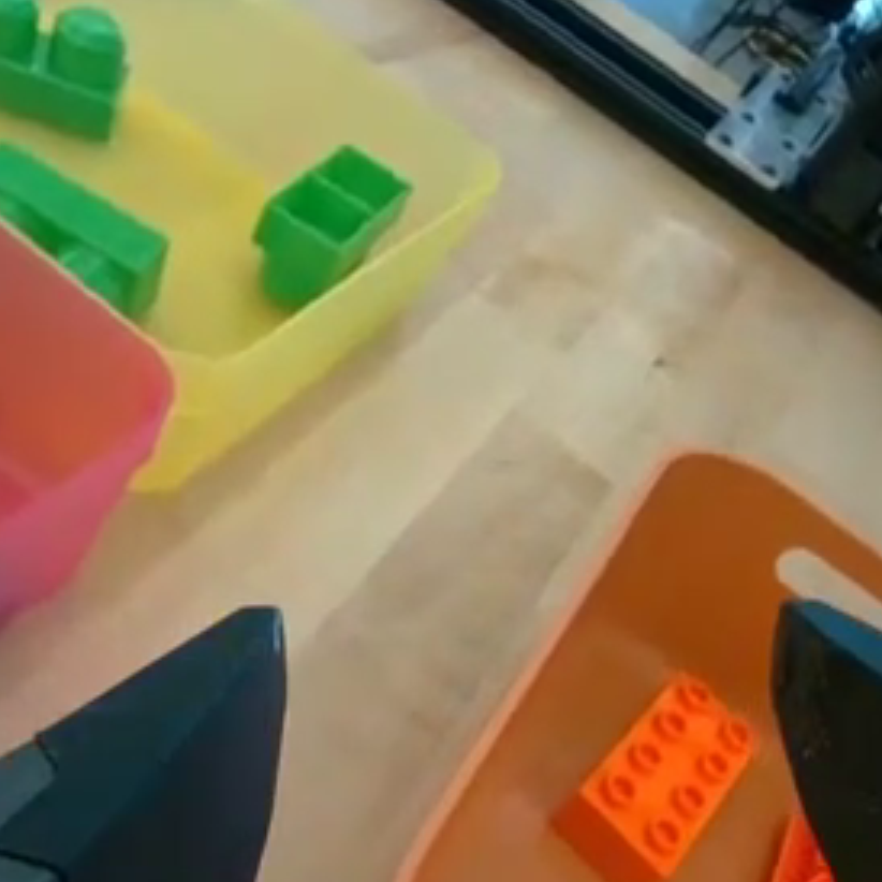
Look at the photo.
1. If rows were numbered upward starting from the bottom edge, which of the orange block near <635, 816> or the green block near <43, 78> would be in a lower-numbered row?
The orange block
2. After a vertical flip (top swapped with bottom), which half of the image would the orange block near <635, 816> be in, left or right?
Right
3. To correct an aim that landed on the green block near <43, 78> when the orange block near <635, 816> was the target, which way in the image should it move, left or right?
Right
